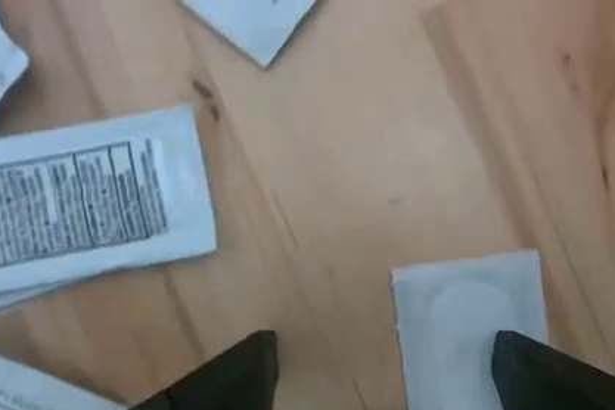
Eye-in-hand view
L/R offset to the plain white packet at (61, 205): 6.2 cm left
